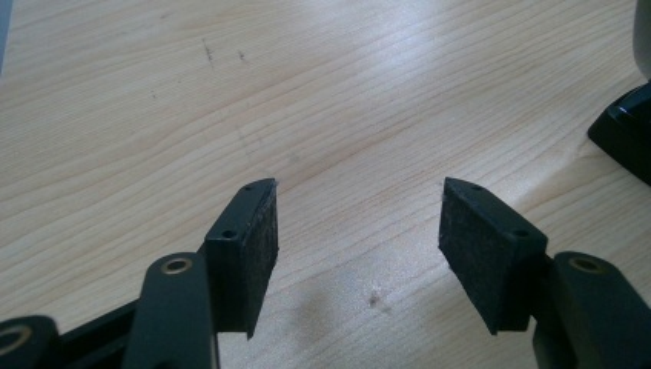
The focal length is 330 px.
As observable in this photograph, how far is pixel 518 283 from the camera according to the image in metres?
0.070

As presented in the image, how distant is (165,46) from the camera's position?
24.8cm

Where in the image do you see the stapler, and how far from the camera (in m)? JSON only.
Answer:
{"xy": [625, 131], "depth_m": 0.143}

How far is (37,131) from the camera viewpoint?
21.3cm

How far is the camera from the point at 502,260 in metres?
0.072

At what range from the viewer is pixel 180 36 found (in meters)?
0.253

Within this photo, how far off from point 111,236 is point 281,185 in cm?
8.7

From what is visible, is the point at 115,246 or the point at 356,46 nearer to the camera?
the point at 115,246

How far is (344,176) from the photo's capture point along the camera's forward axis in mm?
165

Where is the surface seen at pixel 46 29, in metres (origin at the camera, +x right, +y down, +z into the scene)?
(-0.240, -0.132, 0.284)

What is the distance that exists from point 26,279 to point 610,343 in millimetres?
213

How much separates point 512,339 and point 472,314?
0.015 meters

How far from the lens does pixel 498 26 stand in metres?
0.212

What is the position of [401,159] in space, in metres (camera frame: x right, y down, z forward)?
(0.038, -0.012, 0.166)

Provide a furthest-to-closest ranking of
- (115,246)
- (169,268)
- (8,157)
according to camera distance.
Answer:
(8,157), (115,246), (169,268)

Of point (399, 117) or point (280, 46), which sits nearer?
point (399, 117)

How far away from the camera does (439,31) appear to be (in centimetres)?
21.7
